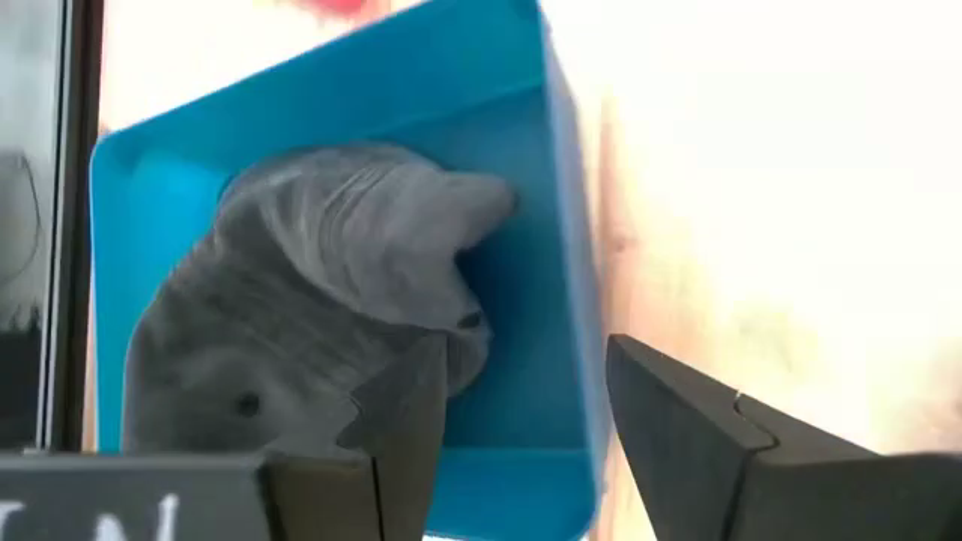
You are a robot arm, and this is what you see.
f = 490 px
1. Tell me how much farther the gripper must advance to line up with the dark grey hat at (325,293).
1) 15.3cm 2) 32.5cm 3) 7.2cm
3)
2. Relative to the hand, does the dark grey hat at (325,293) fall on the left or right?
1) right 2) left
2)
